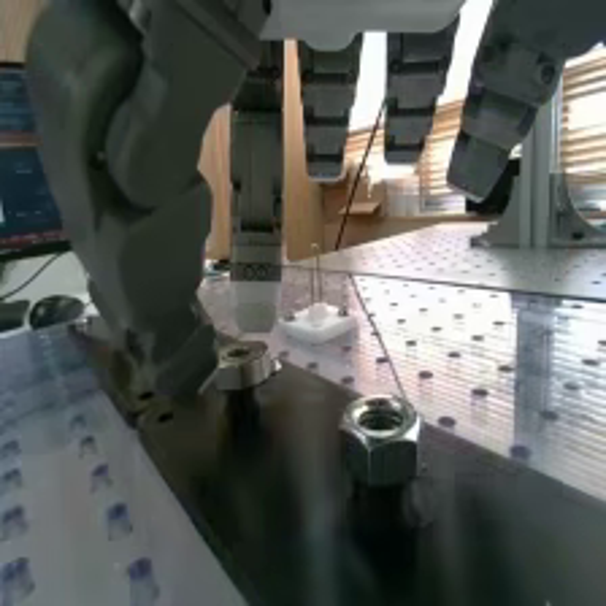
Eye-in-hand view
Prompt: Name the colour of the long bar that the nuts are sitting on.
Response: Black

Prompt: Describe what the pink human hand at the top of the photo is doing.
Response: It's a grey robotic hand, not a pink human one.

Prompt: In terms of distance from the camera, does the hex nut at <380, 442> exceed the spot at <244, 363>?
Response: No.

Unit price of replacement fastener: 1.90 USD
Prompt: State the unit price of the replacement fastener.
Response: 1.90 USD

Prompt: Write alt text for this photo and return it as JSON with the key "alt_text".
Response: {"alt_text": "A grey robotic hand reaching down to a metal nut on a black bar, with another nut nearby and a perforated metal table behind."}

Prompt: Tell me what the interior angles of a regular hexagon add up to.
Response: The interior angles of a regular hexagon add up to 720 degrees.

